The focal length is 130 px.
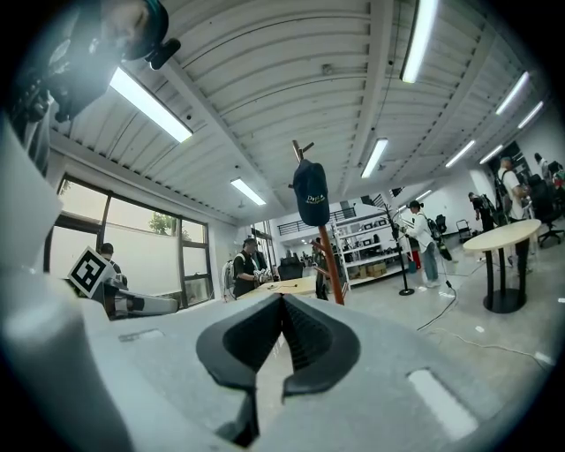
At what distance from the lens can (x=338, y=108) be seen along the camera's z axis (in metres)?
1.370

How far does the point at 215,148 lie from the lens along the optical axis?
169.9 centimetres

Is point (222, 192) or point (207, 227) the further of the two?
point (207, 227)

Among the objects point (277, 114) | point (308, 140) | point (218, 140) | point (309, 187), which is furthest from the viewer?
point (308, 140)

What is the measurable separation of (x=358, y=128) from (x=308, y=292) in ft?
8.062

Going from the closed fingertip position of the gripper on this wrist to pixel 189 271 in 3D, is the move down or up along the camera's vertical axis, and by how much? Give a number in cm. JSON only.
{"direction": "down", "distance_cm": 99.7}

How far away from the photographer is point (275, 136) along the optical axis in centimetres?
174.3

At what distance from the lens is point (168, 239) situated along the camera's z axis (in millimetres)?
2424

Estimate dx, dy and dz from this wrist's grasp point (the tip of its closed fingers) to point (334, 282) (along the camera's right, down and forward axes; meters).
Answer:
(0.189, 0.158, 0.368)

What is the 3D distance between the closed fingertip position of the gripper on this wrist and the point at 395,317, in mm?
2185

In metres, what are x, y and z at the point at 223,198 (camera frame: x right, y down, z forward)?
(-1.581, -0.754, 3.132)

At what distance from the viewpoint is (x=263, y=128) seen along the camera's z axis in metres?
1.569

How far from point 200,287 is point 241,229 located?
2.357 meters

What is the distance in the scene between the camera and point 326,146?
6.865 feet

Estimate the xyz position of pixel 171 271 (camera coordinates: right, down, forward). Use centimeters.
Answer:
(-252.8, 95.6, 232.4)

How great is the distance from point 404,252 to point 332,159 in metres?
3.063

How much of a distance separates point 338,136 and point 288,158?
0.953 meters

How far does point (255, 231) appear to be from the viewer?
485.4 centimetres

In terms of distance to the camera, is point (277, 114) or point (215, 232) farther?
point (215, 232)

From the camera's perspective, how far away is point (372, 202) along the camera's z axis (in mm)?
5237

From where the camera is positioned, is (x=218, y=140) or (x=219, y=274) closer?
(x=218, y=140)

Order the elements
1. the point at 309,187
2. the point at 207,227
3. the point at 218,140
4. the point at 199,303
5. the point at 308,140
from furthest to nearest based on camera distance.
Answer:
the point at 207,227, the point at 199,303, the point at 308,140, the point at 218,140, the point at 309,187

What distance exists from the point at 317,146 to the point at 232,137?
54.87 inches

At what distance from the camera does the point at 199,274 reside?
9.864 ft

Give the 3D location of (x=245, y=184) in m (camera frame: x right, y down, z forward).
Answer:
(-0.706, -0.765, 2.194)

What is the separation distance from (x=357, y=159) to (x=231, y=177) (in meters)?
2.496

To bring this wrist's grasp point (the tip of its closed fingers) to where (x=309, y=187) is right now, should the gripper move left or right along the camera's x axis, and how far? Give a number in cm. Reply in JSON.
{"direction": "right", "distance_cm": 9.1}
